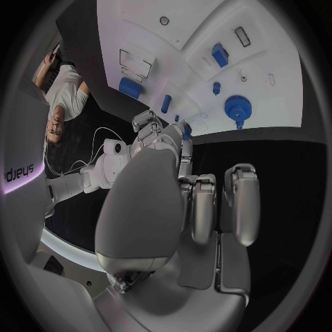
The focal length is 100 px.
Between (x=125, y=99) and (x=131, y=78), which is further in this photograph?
(x=125, y=99)

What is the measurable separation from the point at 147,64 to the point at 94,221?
4.014ft

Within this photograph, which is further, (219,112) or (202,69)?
(219,112)

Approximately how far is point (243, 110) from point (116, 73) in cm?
30.7

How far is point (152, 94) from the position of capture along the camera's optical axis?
235 millimetres

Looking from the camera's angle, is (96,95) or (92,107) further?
(92,107)

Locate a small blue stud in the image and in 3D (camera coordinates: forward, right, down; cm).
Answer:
(216,87), at (13.1, 8.6, -11.4)

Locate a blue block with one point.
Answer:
(220,54)

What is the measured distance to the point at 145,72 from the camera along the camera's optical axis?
0.146 meters

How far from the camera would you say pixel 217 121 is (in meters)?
0.233

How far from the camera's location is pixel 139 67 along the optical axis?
0.137 metres

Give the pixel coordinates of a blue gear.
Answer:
(237,108)

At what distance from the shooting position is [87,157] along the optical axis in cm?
92.8

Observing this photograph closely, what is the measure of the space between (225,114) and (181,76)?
12.9cm

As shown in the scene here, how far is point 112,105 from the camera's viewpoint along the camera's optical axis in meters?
0.385

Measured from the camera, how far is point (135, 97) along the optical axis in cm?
21.6

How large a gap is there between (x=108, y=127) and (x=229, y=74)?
125.9cm

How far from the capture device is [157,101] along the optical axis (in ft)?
0.784

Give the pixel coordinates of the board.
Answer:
(277, 41)

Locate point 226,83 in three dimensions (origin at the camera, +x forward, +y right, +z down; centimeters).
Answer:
(12.1, 10.4, -11.9)

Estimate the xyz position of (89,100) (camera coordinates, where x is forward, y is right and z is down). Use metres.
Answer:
(0.819, -0.975, -0.678)
